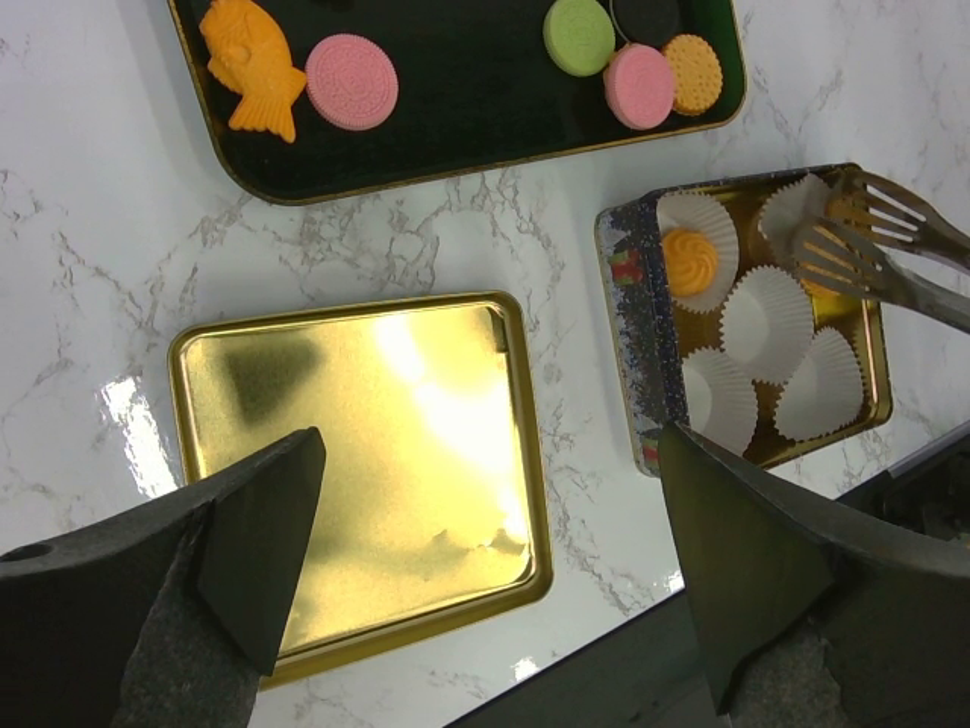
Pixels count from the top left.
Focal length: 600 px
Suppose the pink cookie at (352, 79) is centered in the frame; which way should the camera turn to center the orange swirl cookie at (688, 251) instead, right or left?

right

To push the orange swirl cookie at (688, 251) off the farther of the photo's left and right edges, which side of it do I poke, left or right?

right

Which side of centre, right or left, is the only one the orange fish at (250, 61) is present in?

left

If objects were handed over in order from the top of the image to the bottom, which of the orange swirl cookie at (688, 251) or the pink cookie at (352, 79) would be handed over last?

the orange swirl cookie

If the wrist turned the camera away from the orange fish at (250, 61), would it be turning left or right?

right

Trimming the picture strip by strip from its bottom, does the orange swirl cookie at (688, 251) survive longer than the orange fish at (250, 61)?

no

